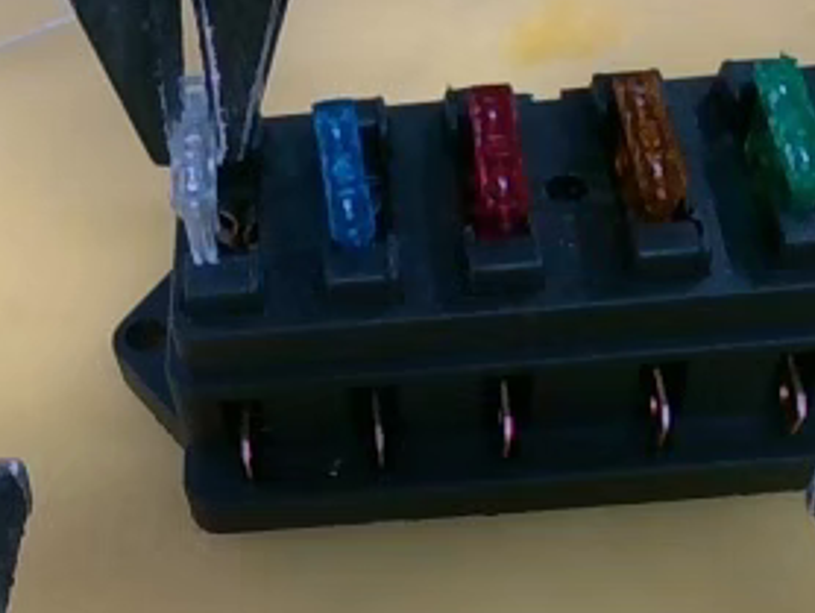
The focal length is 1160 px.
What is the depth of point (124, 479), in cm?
15.2
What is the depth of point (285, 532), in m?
0.147
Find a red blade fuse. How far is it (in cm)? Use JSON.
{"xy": [652, 174], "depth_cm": 13.5}
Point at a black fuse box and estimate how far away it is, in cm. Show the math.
Position in the image: (599, 353)
Edges: (550, 102), (582, 503)
Size in pixels = sqrt((582 - 550)^2 + (503 - 102)^2) = 402 px
Real size: about 5.1 cm
Depth = focal length * real size / size in pixels = 1160 * 5.1 / 402 = 14.7 cm
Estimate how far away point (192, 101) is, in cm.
13.2
